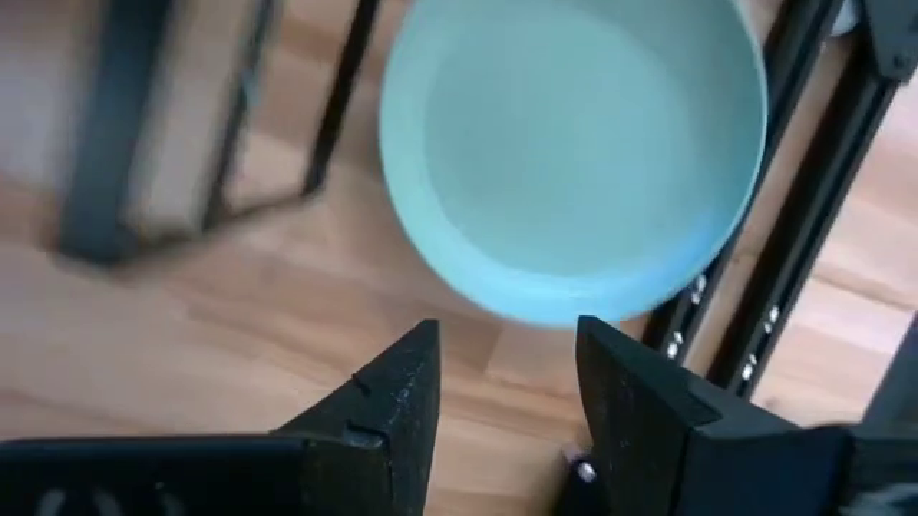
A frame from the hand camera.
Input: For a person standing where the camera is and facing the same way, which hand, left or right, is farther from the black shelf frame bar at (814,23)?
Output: left
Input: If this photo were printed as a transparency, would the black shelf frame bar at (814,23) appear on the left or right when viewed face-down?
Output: left
